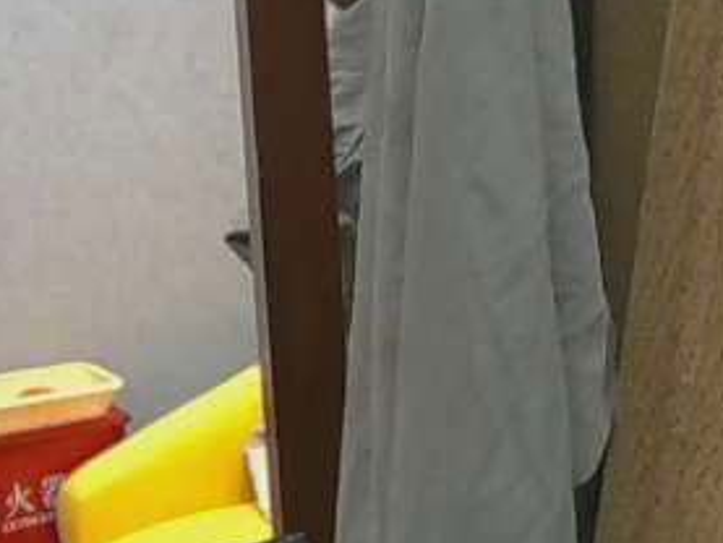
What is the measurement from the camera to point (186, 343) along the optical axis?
2188 millimetres

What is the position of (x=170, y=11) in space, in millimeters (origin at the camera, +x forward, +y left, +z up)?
(2128, 372, 516)

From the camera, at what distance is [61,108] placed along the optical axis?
6.660ft

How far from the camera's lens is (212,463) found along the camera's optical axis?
1923mm

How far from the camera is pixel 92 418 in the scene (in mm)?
1889

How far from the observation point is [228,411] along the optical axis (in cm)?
196.2

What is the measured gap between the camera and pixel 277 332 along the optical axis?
43.4cm

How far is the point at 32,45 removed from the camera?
199.3 centimetres

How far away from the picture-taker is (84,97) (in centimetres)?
205.2

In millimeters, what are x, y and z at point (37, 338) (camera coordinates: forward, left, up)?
(2033, 607, -128)

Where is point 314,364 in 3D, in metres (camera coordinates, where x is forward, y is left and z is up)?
(0.434, 0.019, -0.039)

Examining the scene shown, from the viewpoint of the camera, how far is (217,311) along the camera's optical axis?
87.54 inches
